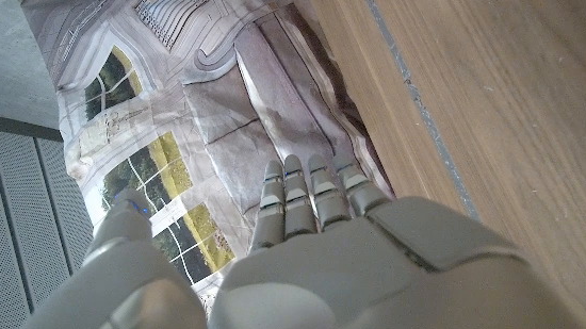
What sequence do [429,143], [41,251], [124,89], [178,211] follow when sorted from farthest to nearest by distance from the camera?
[41,251], [124,89], [178,211], [429,143]

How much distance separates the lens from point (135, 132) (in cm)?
59.4

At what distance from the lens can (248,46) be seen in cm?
60.2

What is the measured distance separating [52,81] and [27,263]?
82.3cm

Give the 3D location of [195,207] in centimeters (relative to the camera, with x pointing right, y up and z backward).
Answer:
(-23.3, -9.4, -55.0)

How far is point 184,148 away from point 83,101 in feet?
1.391

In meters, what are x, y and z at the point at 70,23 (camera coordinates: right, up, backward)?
(-0.670, 0.388, -0.702)

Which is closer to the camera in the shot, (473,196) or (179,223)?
(473,196)

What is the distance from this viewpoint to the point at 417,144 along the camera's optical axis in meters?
0.366

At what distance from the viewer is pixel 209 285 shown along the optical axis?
54.6cm

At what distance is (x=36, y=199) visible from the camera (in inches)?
43.74

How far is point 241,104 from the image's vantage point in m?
0.622

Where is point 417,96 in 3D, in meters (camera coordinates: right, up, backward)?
(0.156, 0.078, -0.318)

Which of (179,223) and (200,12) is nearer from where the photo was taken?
(179,223)

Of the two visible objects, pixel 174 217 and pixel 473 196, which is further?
pixel 174 217

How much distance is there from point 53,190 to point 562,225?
1797mm

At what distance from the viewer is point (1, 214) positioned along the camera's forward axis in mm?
972

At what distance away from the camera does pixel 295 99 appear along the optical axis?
595 millimetres

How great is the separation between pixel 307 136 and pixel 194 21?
15.79 inches

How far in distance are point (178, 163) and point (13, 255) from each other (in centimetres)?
108.6

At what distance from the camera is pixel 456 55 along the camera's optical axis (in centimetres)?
22.9

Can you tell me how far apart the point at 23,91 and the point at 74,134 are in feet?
2.544

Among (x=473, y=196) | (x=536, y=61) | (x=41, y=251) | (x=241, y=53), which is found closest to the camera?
(x=536, y=61)
